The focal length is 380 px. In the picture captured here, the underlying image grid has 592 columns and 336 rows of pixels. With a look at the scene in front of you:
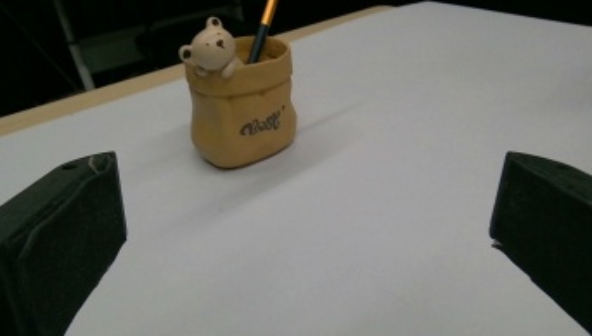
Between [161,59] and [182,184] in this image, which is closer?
[182,184]

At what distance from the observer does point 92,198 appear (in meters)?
0.077

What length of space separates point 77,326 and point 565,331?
231 millimetres

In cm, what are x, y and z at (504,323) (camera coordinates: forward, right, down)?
(17.8, 9.7, 7.2)

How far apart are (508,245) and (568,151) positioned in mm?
252

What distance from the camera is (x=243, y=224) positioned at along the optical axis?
237 mm

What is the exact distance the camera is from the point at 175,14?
155.8 centimetres

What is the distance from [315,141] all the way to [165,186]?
0.124m

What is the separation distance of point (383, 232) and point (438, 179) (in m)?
0.069

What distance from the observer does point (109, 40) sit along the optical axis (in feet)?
4.876

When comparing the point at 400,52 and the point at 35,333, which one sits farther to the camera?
the point at 400,52

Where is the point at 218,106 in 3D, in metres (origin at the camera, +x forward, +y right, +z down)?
(0.254, -0.053, -0.042)

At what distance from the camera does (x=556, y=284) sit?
78 millimetres

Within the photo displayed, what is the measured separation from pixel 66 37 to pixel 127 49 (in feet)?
0.760

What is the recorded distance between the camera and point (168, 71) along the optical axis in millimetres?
510

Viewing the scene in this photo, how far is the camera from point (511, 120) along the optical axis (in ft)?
1.066

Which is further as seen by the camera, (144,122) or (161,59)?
(161,59)

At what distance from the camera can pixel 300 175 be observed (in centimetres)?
27.5

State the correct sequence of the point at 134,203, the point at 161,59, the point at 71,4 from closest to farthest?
the point at 134,203
the point at 161,59
the point at 71,4

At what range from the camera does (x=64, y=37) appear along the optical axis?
139.4 centimetres

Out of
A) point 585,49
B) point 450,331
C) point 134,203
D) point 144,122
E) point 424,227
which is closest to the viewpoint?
point 450,331

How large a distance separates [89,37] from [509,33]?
1.500 meters

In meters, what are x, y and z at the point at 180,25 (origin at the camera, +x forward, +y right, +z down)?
(1.388, -0.433, -0.537)
